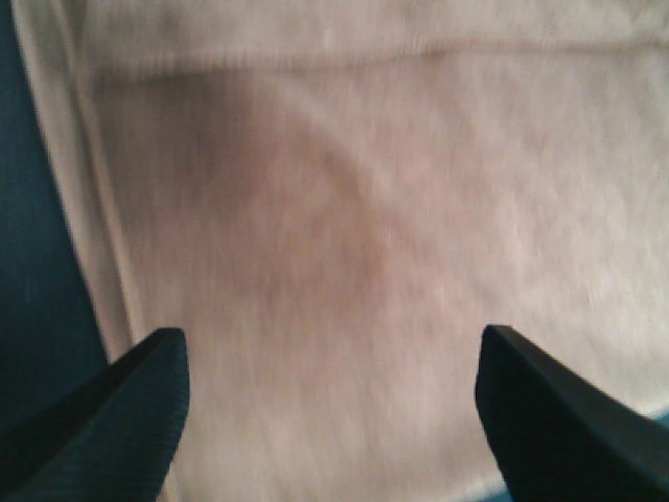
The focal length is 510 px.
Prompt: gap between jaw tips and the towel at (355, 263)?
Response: 3.5 in.

